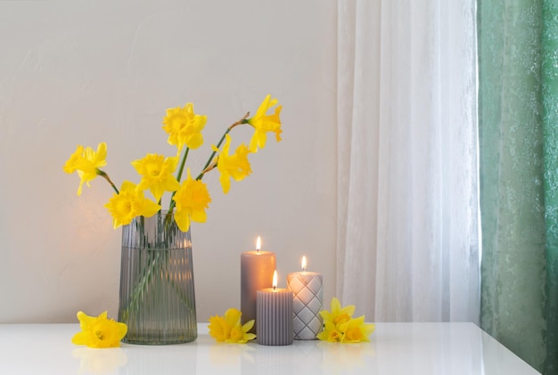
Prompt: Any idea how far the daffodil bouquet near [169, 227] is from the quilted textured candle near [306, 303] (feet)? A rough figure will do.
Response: 1ft

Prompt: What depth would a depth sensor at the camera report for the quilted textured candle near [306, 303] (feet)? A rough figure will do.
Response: 6ft

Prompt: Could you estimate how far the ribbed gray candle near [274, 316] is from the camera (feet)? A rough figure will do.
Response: 6ft

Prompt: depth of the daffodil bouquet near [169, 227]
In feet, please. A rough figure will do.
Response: 6ft

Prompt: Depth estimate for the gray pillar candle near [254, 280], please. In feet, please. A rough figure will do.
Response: 6ft

